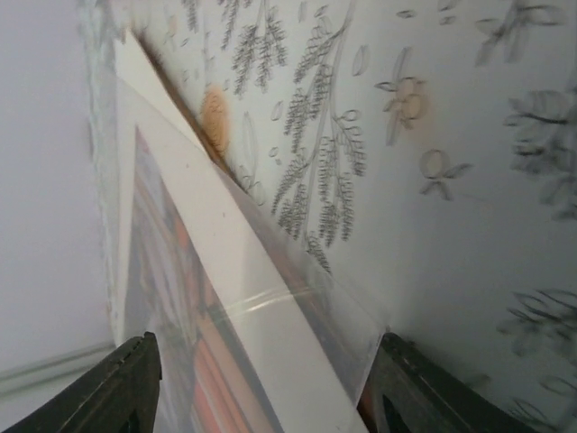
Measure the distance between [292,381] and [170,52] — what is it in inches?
6.44

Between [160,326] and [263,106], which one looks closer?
[263,106]

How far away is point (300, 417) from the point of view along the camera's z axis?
0.129 m

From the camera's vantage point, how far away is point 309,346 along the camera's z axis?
122mm

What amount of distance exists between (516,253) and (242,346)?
11.7 cm

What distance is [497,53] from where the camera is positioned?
0.068 metres

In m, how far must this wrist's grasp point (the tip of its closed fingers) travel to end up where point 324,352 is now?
0.027

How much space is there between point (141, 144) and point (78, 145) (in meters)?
0.291

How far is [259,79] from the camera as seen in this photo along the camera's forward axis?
129mm

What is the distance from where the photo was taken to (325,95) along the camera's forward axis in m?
0.104

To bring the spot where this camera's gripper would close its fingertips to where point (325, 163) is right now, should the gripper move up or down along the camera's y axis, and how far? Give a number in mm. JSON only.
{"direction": "up", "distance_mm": 49}

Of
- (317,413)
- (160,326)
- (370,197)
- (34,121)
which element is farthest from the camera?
(34,121)

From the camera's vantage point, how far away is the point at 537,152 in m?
0.065

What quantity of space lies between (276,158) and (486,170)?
0.068 metres

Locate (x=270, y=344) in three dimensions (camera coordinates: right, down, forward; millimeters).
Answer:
(-7, 46, 140)

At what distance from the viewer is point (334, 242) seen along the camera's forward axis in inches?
4.31

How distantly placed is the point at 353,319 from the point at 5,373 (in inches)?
24.98

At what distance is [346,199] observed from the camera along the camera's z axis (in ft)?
0.338

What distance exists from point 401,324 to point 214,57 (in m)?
0.121

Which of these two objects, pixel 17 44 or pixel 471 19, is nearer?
pixel 471 19

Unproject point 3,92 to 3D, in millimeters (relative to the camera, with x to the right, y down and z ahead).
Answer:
(-322, -140, 411)

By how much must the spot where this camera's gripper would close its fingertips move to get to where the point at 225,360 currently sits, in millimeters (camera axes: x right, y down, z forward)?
(-23, 32, 83)

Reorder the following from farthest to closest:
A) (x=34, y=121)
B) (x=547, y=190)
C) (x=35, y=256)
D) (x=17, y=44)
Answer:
(x=35, y=256) → (x=34, y=121) → (x=17, y=44) → (x=547, y=190)

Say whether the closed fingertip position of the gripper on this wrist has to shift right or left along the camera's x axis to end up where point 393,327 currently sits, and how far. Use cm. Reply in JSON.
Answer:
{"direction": "right", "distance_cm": 3.1}

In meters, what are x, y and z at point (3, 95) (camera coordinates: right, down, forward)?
(-0.322, -0.137, 0.412)

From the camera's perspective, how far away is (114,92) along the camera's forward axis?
31.1 centimetres

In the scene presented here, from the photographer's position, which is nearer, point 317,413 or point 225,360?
point 317,413
